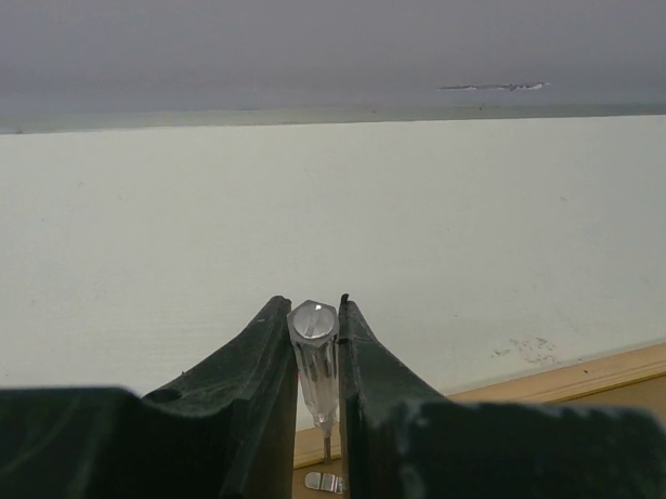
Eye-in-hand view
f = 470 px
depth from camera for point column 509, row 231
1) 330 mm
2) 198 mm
1
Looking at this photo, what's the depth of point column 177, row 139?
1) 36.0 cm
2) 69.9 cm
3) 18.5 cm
1
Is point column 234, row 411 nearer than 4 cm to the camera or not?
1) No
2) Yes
1
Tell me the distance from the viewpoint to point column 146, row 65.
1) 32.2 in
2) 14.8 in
2
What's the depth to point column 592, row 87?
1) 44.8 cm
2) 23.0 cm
1
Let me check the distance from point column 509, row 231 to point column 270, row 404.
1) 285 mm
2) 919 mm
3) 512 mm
1
